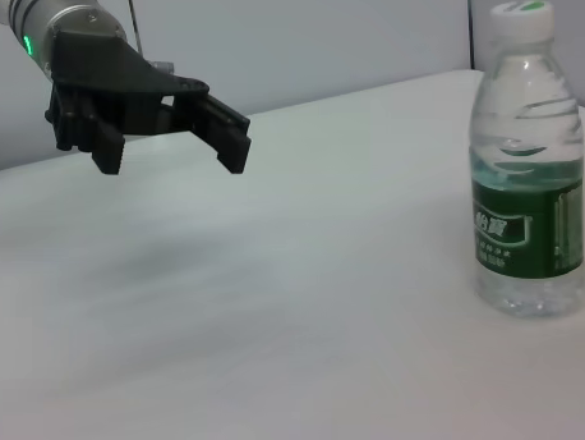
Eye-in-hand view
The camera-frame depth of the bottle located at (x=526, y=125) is 16.4 inches.
